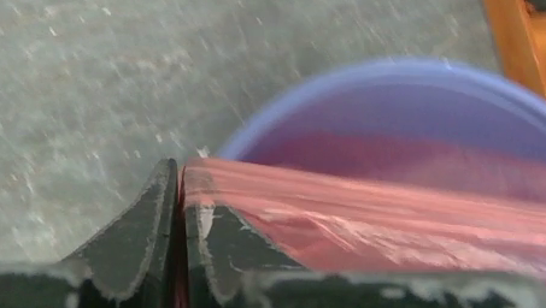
<question>Which is the more faraway one, the surface at (332, 77) or the surface at (103, 83)? Reply in plain English.</question>
<answer>Between the surface at (332, 77) and the surface at (103, 83), the greater distance from the camera belongs to the surface at (103, 83).</answer>
<question>depth from camera for the surface at (200, 101)
Reply in plain English.</question>
<answer>The surface at (200, 101) has a depth from the camera of 519 mm.</answer>
<question>Depth estimate for the surface at (100, 63), please. Reply in plain English.</question>
<answer>Relative to the camera, the surface at (100, 63) sits at a depth of 500 mm.</answer>
<question>Depth estimate for the surface at (215, 213), please. Reply in plain English.</question>
<answer>The estimated depth of the surface at (215, 213) from the camera is 103 mm.</answer>
<question>200 mm: is the surface at (86, 199) farther than that from the camera?</question>
<answer>yes</answer>
<question>How far into the scene is the surface at (142, 147), counting from the camera? Reply in plain English.</question>
<answer>From the viewpoint of this photo, the surface at (142, 147) is 498 mm away.</answer>
<question>How far are the surface at (215, 213) and the surface at (103, 83) from each other? Reply in plain English.</question>
<answer>Going straight from the surface at (215, 213) to the surface at (103, 83) covers 433 mm.</answer>
